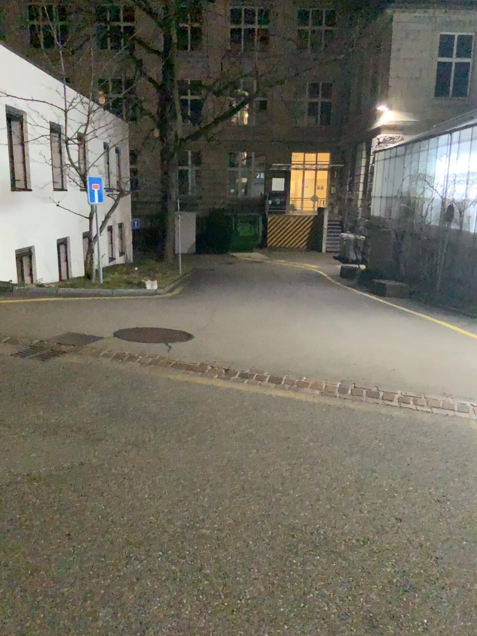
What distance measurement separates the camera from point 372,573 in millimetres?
2453

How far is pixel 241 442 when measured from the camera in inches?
147

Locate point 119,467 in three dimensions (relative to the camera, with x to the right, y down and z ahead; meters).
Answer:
(-0.73, 0.96, 3.26)

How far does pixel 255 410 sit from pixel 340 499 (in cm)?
135

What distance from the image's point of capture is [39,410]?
4039mm

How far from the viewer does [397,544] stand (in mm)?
2674

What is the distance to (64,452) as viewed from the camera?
11.2 feet

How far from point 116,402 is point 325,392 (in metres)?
1.81

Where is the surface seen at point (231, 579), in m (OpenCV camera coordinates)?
(-0.03, 1.20, 2.37)

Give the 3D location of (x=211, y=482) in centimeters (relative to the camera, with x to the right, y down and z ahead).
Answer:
(-16, 102, 316)

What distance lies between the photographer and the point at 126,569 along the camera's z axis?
238 centimetres

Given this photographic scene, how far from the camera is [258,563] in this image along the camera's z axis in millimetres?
2473

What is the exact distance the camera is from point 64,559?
242cm

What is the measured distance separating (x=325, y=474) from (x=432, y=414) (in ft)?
4.77

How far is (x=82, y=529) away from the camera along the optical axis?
8.65 feet

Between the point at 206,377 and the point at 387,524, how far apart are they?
94.3 inches

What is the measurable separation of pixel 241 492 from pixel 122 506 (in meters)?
0.68
